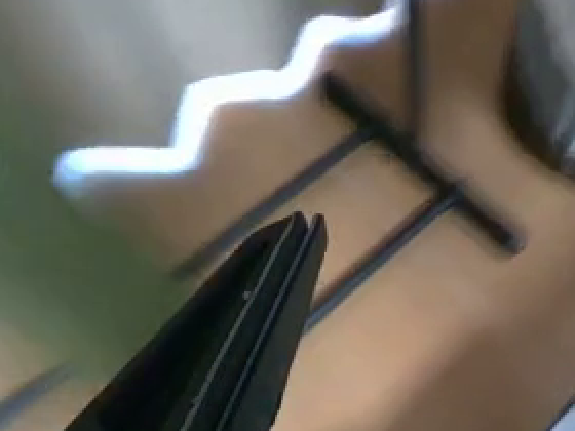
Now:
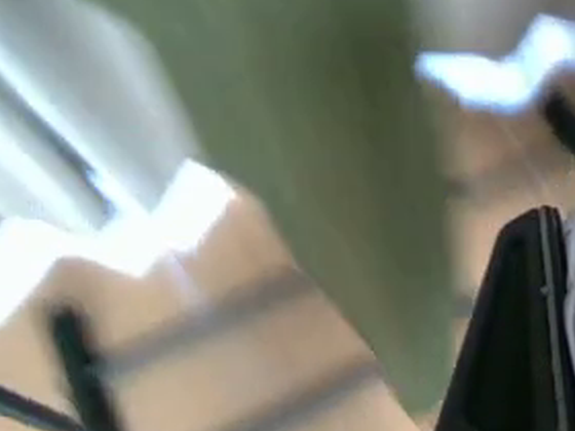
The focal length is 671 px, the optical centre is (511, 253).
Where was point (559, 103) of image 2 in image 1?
[334, 84]
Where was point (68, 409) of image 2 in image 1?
out of view
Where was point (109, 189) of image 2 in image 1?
out of view
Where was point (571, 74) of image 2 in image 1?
[339, 48]
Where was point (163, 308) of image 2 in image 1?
out of view
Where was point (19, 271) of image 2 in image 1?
out of view
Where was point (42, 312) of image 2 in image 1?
out of view
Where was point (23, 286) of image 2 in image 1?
out of view
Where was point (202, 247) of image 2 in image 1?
out of view
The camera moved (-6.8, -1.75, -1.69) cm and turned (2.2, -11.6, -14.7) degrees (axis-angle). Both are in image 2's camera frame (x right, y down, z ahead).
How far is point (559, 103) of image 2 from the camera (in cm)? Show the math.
Same point in image 1: (334, 84)
Lens distortion: small
Corrected for the turn = (334, 84) rotated by (-2.2, 11.6, 14.7) degrees = (517, 94)
Shift in x = 517 - 559 = -42 px
Pixels from centre = 517 - 511 = 6 px
Depth = (focal length × move right - pixels from centre × move ahead) / shift = (671 × (-6.8) - 6 × (-1.69)) / (-42) = (-4562.8 - (-10.14)) / (-42) = -4552.66 / (-42) = 108.4 cm
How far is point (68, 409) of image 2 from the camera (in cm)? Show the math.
Same point in image 1: out of view, so can't triangulate
Depth ≈ 83.6 cm
